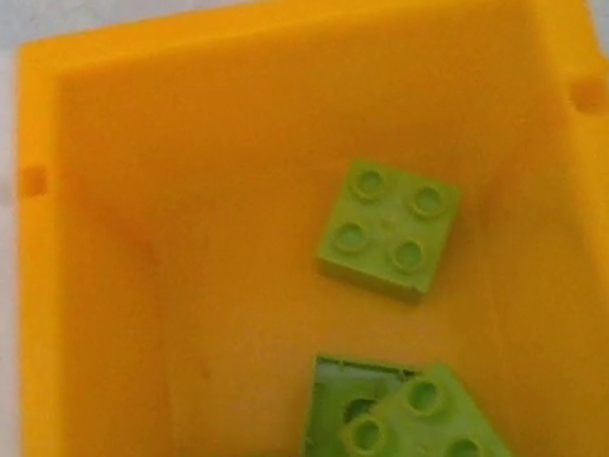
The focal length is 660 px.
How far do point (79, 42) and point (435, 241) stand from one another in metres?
0.104

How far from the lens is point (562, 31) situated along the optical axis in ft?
0.452

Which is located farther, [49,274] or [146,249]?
[146,249]

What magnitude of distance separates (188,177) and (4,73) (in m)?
0.063

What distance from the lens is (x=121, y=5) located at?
23.8 cm

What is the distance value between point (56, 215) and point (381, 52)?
79 mm

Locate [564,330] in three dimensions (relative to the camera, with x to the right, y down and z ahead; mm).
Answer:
(54, 22, 147)

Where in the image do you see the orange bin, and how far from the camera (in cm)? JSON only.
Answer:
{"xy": [84, 367], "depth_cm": 13.4}

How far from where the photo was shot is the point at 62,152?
13.9 cm

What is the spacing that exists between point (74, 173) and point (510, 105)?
3.85 inches

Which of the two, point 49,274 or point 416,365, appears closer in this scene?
point 49,274

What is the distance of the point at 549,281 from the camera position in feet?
0.500

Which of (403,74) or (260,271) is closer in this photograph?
(403,74)

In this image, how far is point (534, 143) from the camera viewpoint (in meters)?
0.149

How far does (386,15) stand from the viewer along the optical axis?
142 mm

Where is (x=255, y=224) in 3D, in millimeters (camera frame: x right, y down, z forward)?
(-16, -1, 206)

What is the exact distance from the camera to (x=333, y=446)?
0.178 metres

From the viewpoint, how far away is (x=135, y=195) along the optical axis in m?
0.183
